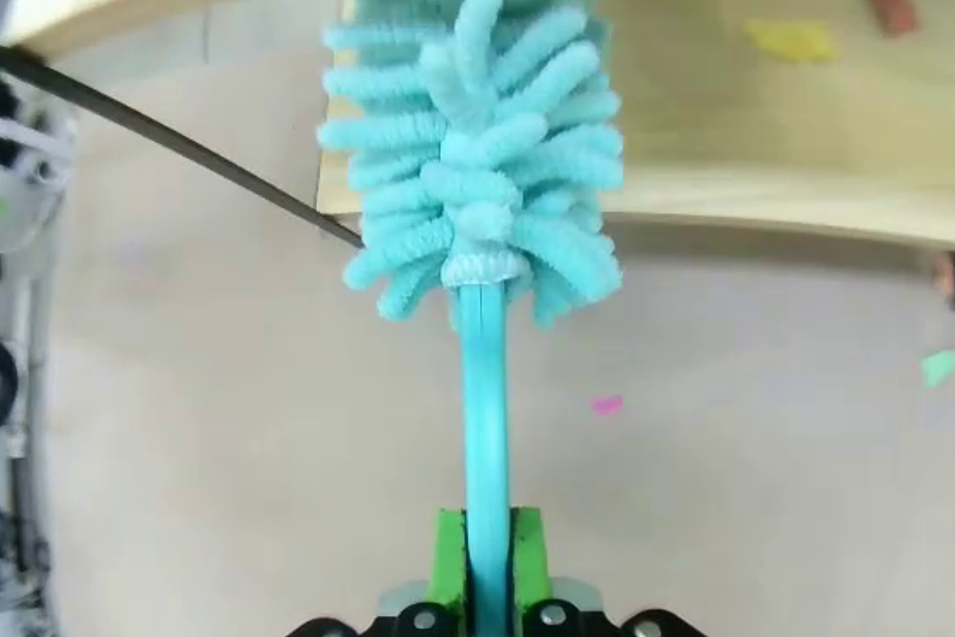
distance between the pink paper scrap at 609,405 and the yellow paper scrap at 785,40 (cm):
25.2
